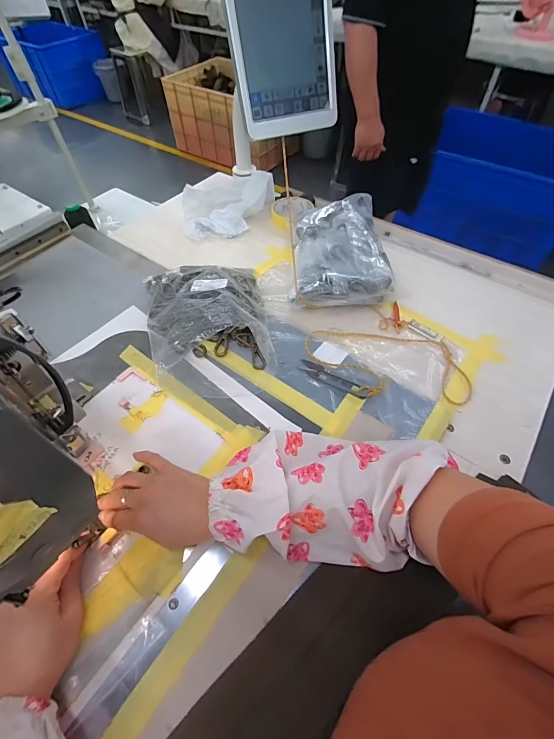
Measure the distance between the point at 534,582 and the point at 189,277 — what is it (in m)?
0.533

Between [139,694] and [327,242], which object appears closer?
[139,694]

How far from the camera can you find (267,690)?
0.967ft

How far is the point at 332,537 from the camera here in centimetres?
32.7

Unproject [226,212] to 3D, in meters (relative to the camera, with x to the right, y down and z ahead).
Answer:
(-0.102, -0.319, 0.711)

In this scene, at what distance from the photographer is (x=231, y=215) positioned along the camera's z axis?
70.9 cm

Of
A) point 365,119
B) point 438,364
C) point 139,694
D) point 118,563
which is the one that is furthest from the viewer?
point 365,119

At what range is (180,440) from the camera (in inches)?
16.98

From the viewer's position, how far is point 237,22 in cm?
43.1

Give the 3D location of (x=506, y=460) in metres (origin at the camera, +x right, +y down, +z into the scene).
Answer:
(0.274, 0.108, 0.418)

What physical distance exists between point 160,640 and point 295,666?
0.123 metres

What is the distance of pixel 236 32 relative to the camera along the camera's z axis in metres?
0.435

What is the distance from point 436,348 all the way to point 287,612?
389 millimetres

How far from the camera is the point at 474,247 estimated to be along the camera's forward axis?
1842 mm

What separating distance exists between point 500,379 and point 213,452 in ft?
1.318

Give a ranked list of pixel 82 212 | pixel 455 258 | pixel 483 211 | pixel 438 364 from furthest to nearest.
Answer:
pixel 483 211 → pixel 82 212 → pixel 455 258 → pixel 438 364

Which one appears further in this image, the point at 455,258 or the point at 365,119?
the point at 365,119

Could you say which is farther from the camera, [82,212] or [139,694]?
[82,212]

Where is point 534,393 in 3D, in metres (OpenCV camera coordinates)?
(0.350, 0.033, 0.476)

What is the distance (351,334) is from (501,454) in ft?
0.814

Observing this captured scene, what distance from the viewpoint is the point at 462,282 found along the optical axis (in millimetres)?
622

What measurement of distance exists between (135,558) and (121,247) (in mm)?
560

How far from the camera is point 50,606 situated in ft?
0.966
